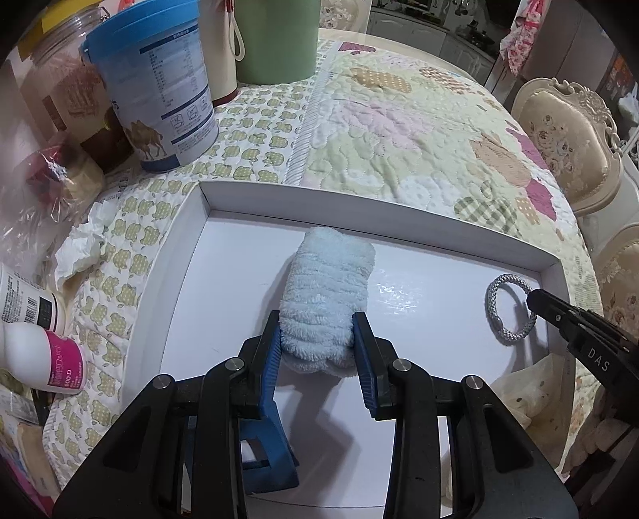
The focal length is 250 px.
Q1. depth of the light blue fluffy roll @ [328, 288]
(in centimeters) Answer in a sentence.
A1. The photo places the light blue fluffy roll @ [328, 288] at a depth of 11.9 centimeters.

Q2. Compare the spot at [440, 329] with the spot at [504, 186]: which one is closer to the camera? Answer in a sentence.
A2. Between the spot at [504, 186] and the spot at [440, 329], the nearer to the camera turns out to be the spot at [440, 329].

Q3. Estimate how far from the lens the shallow white box @ [360, 202] is. (in centimeters) Answer in a sentence.
A3. Seen from the camera, the shallow white box @ [360, 202] lies at a depth of 16.3 centimeters.

Q4. What's the depth to the spot at [257, 428] (centimeters)? Answer in a sentence.
A4. By my estimate, the spot at [257, 428] is 10.0 centimeters from the camera.

Q5. What's the distance to the blue-lidded can @ [160, 92] from the camera position (centimeters)? Answer in a sentence.
A5. The camera sees the blue-lidded can @ [160, 92] at a depth of 13.4 centimeters.

